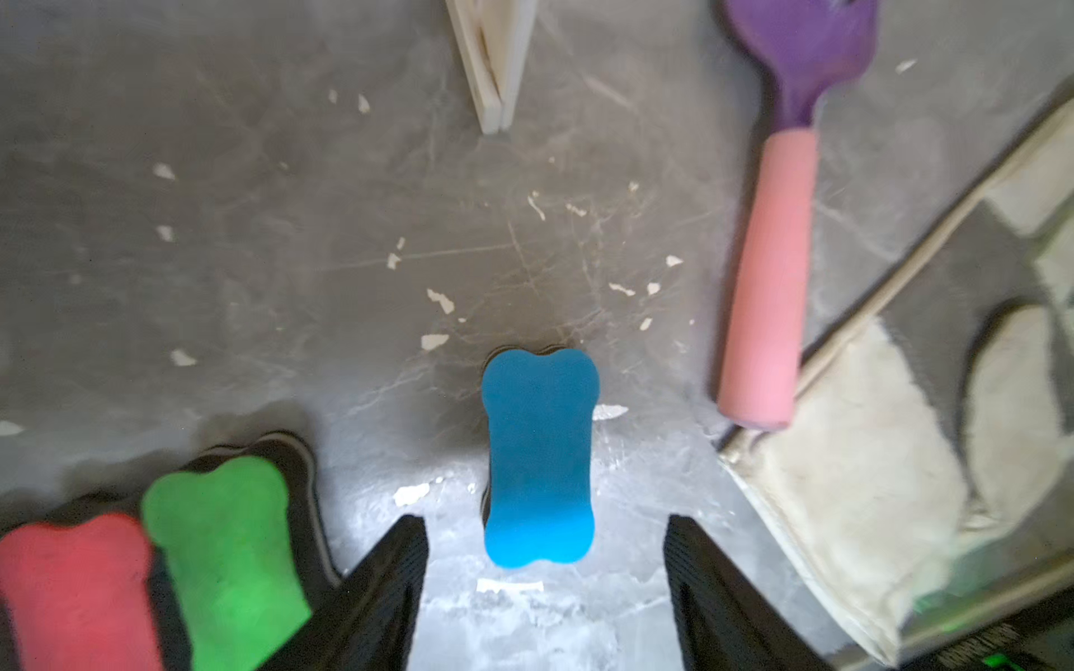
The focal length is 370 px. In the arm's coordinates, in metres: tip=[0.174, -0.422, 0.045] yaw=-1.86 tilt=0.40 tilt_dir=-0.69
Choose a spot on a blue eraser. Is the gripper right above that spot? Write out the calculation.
Blue eraser: at (538, 459)
Spot straight below the gripper: (524, 476)
Error right in the picture ≈ 0.005 m
Error up in the picture ≈ 0.005 m
Picture right, in the arm's axes = (cos(yaw), sin(yaw)) = (cos(-1.86), sin(-1.86)) = (-0.285, -0.958)
Picture up, in the arm's axes = (-sin(yaw), cos(yaw)) = (0.958, -0.285)
Move = error right * picture right + error up * picture up = 0.005 * (-0.285, -0.958) + 0.005 * (0.958, -0.285) = (0.003, -0.006) m
Target = tip + move = (0.174, -0.422) + (0.003, -0.006) = (0.177, -0.428) m
Distance to move = sqrt(0.003^2 + (-0.006)^2) = 0.007 m
Lined up (within 0.02 m)? 0.007 < 0.02, so yes
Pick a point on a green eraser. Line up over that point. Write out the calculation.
Green eraser: at (227, 546)
Spot straight below the gripper: (524, 476)
Error right in the picture ≈ -0.092 m
Error up in the picture ≈ -0.015 m
Picture right, in the arm's axes = (cos(yaw), sin(yaw)) = (cos(-1.86), sin(-1.86)) = (-0.285, -0.958)
Picture up, in the arm's axes = (-sin(yaw), cos(yaw)) = (0.958, -0.285)
Move = error right * picture right + error up * picture up = -0.092 * (-0.285, -0.958) + (-0.015) * (0.958, -0.285) = (0.012, 0.092) m
Target = tip + move = (0.174, -0.422) + (0.012, 0.092) = (0.186, -0.330) m
Distance to move = sqrt(0.012^2 + 0.092^2) = 0.093 m
Lined up to begin with (within 0.02 m)? 0.093 >= 0.02, so no
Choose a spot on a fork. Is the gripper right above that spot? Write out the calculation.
Fork: at (767, 292)
Spot straight below the gripper: (524, 476)
Error right in the picture ≈ 0.093 m
Error up in the picture ≈ 0.057 m
Picture right, in the arm's axes = (cos(yaw), sin(yaw)) = (cos(-1.86), sin(-1.86)) = (-0.285, -0.958)
Picture up, in the arm's axes = (-sin(yaw), cos(yaw)) = (0.958, -0.285)
Move = error right * picture right + error up * picture up = 0.093 * (-0.285, -0.958) + 0.057 * (0.958, -0.285) = (0.028, -0.105) m
Target = tip + move = (0.174, -0.422) + (0.028, -0.105) = (0.202, -0.527) m
Distance to move = sqrt(0.028^2 + (-0.105)^2) = 0.109 m
Lined up (within 0.02 m)? 0.109 >= 0.02, so no
